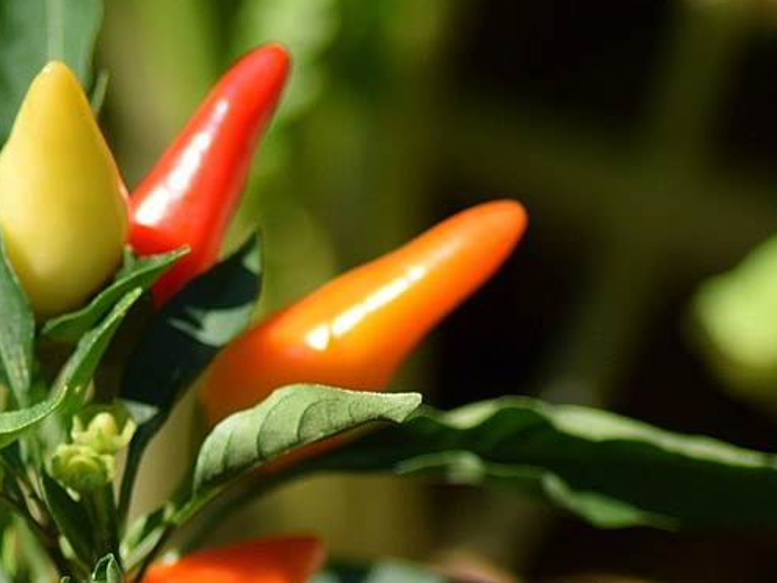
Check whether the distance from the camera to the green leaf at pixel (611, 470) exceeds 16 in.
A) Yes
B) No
B)
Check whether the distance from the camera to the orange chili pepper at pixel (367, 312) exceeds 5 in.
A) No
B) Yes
B)
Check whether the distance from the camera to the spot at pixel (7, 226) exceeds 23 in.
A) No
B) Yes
A)
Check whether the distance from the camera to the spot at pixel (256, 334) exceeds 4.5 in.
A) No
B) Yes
B)
